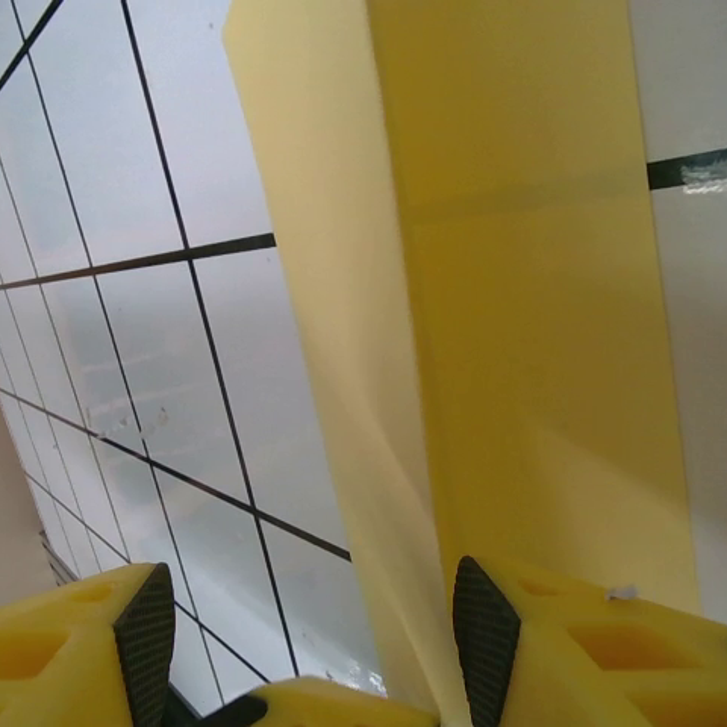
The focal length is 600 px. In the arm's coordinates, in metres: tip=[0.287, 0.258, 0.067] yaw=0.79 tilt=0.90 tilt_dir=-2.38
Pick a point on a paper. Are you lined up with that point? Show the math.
Paper: at (529, 303)
Going straight down, the gripper lands at: (512, 465)
Gap right in the picture ≈ -0.002 m
Gap up in the picture ≈ 0.033 m
Picture right, in the arm's axes = (cos(yaw), sin(yaw)) = (cos(0.79), sin(0.79)) = (0.704, 0.710)
Picture up, in the arm's axes = (-sin(yaw), cos(yaw)) = (-0.710, 0.704)
Move = gap right * picture right + gap up * picture up = -0.002 * (0.704, 0.710) + 0.033 * (-0.710, 0.704) = (-0.025, 0.022) m
New position = tip + move = (0.287, 0.258) + (-0.025, 0.022) = (0.262, 0.280) m
Length of the move = sqrt((-0.025)^2 + 0.022^2) = 0.033 m
Lined up (within 0.02 m)? 0.033 >= 0.02, so no
